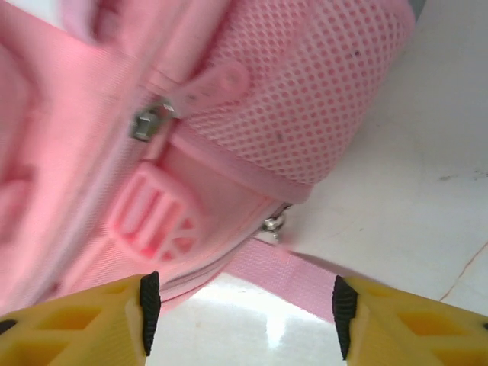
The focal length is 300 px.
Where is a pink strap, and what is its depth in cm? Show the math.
Position in the image: (290, 278)
Opposite edges: (278, 296), (298, 256)
Size in the image = √((298 - 278)² + (296 - 256)²) = 45 px
Physical size ≈ 2.6 cm
Distance = focal length × physical size / size in the image = 300 × 2.6 / 45 = 17.3 cm
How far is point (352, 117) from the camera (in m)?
0.11
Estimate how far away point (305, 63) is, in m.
0.10
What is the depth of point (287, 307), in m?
0.17
